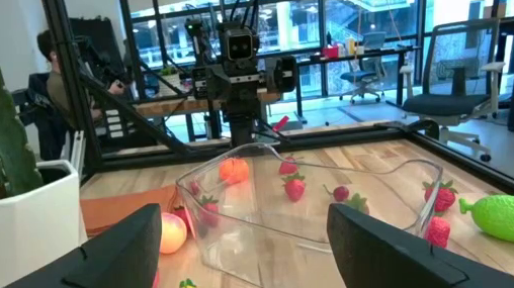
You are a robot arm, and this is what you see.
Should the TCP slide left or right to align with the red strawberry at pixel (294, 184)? Right
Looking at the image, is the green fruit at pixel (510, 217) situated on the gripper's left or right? Right
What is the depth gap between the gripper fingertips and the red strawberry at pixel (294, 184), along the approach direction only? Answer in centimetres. About 33.4 cm
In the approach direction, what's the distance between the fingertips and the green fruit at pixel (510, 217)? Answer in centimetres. About 21.8 cm
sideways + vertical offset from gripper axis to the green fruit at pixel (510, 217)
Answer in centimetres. Right by 30.4 cm, then down by 12.6 cm
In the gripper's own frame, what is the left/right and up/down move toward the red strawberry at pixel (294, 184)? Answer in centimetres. Right by 9.2 cm, then down by 13.8 cm
